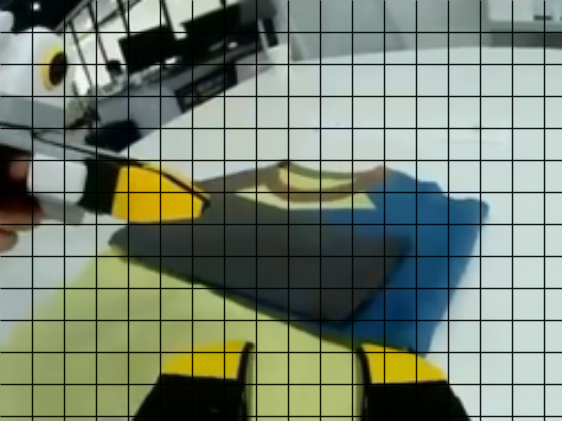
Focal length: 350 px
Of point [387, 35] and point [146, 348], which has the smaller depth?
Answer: point [146, 348]
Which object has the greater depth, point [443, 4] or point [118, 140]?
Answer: point [118, 140]
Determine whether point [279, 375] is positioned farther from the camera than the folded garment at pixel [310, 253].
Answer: no
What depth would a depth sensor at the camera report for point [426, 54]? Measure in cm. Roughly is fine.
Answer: 77 cm
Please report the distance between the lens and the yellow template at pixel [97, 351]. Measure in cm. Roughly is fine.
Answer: 23 cm
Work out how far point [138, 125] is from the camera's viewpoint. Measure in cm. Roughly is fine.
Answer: 245 cm
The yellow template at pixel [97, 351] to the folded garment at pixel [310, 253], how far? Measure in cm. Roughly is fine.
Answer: 19 cm
